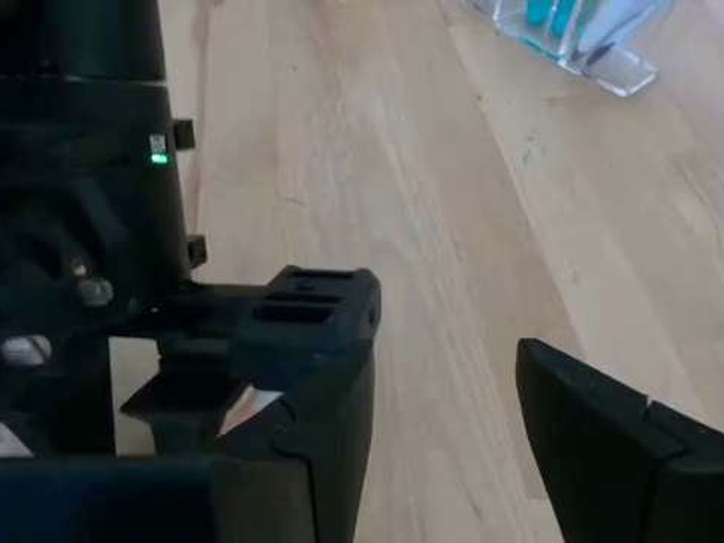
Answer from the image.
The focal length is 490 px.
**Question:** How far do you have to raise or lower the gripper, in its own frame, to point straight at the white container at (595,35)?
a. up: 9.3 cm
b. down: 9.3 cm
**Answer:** a

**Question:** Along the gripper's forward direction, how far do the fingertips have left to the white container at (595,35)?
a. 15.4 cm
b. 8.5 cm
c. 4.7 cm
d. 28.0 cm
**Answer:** d

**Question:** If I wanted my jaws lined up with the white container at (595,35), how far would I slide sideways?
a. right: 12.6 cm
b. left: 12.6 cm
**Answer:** a

